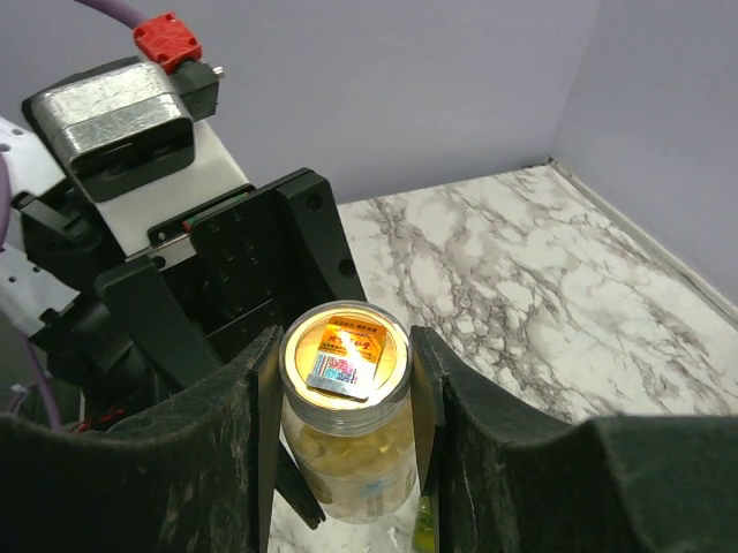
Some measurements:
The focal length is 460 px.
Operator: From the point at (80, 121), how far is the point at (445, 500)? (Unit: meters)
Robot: 0.147 m.
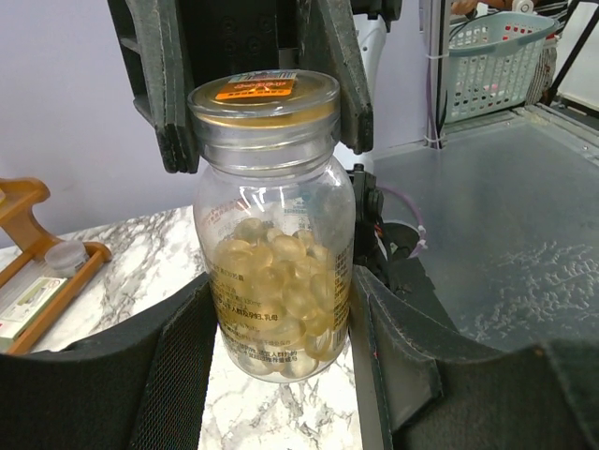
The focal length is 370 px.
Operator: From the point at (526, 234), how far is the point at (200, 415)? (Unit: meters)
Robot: 0.560 m.
